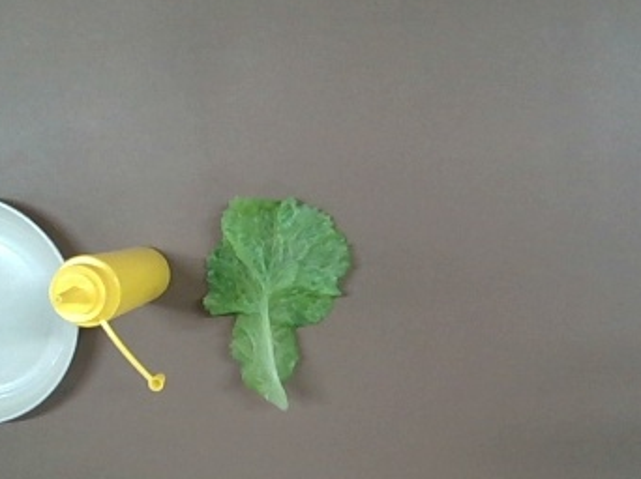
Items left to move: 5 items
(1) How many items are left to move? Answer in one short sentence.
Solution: There are 5 items left to move.
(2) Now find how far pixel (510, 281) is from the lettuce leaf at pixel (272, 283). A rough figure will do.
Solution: 8 in
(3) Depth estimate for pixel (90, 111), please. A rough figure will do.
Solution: 24 in
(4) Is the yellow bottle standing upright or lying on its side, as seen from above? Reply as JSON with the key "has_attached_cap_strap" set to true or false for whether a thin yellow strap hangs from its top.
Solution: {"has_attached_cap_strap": true}
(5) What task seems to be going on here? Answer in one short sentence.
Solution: It looks like food items are being set out or moved around on a table, perhaps for preparing a meal.
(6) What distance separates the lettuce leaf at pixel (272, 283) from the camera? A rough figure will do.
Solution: 23 in
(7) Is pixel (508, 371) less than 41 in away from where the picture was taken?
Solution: yes
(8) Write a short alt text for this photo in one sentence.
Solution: A leafy green and a yellow squeeze bottle on a brown surface, with part of a white plate at the left edge.
